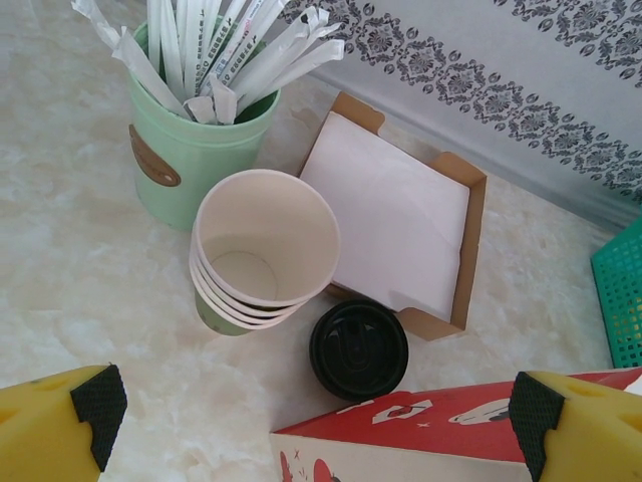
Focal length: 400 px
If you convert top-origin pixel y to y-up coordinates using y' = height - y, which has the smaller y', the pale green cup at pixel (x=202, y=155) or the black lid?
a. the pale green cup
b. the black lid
b
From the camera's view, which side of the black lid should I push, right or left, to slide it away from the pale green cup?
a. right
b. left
b
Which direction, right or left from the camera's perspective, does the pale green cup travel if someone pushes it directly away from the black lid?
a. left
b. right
a
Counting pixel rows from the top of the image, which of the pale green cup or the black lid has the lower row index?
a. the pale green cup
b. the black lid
a
